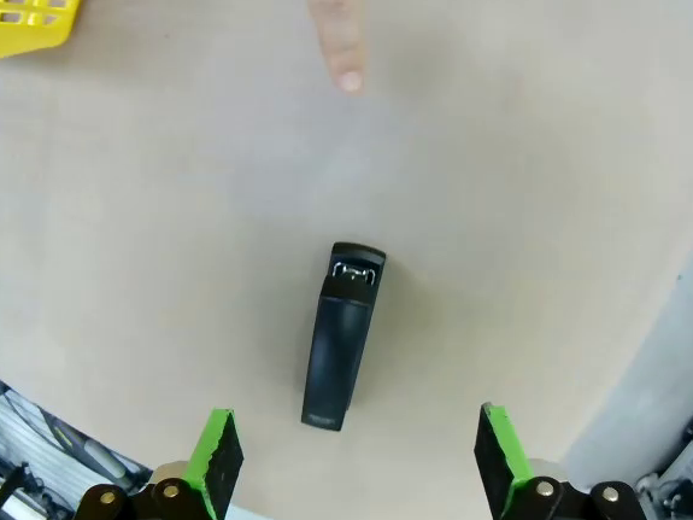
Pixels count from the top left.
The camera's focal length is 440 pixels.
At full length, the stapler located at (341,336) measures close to 4.7 in.
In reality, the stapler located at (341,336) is 1.1 in wide.
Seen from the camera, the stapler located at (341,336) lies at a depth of 8.9 in.
